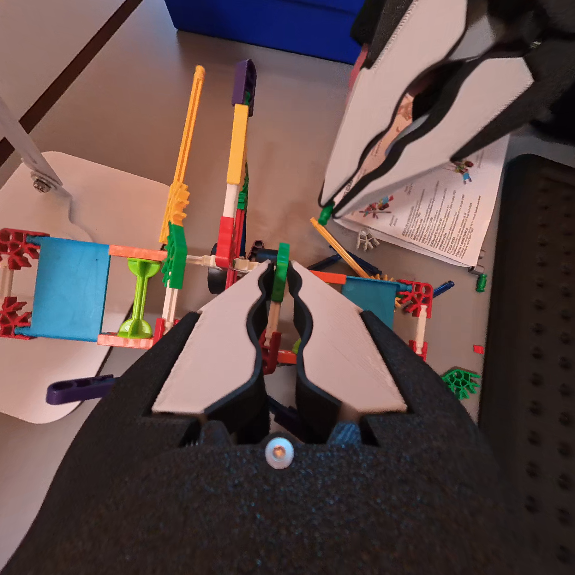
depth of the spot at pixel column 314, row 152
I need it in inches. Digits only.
11
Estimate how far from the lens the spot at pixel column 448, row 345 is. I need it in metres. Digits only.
0.23
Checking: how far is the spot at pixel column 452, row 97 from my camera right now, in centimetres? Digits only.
12
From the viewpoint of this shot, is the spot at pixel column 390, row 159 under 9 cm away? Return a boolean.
False
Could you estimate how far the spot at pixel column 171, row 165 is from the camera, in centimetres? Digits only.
27
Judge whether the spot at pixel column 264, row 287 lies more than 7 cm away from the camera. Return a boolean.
True
